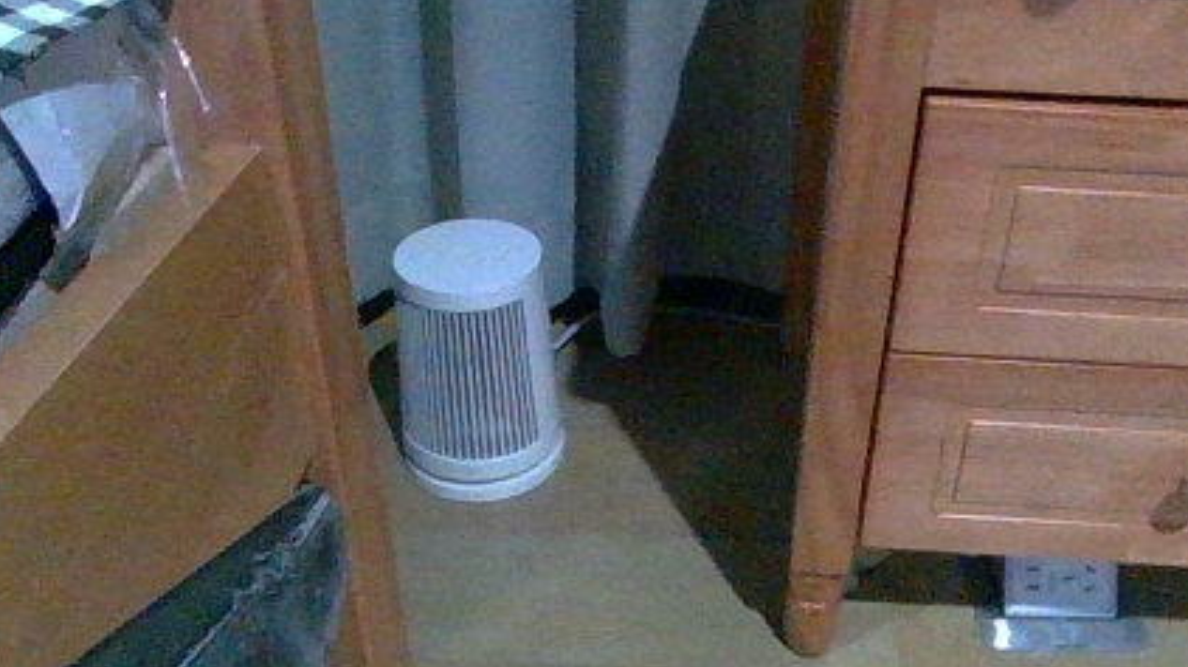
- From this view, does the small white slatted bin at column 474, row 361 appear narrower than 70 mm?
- no
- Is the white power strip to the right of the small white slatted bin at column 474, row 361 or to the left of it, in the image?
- right
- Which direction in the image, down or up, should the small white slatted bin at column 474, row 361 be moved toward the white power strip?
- down
